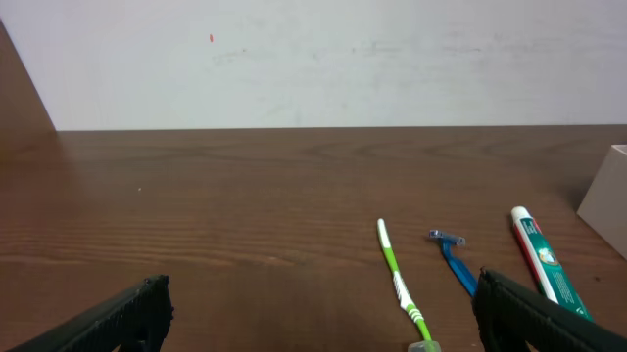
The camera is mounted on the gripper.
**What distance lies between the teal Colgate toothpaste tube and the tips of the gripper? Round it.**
Straight-line range from the fingertips to the teal Colgate toothpaste tube: 28cm.

